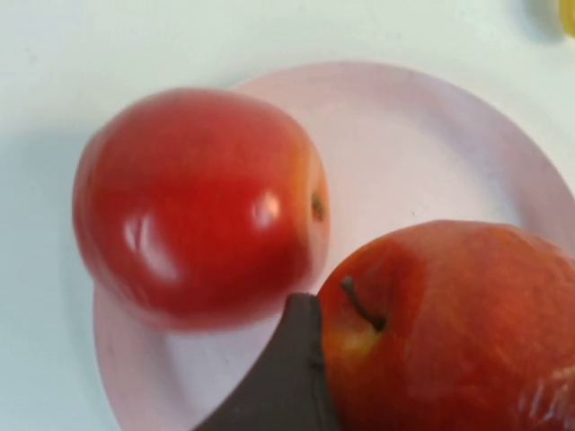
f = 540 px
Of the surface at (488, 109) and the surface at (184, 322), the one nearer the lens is the surface at (184, 322).
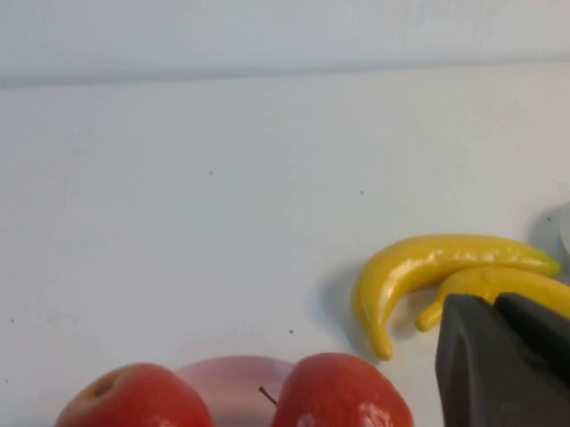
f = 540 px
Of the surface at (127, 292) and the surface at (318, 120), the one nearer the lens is the surface at (127, 292).
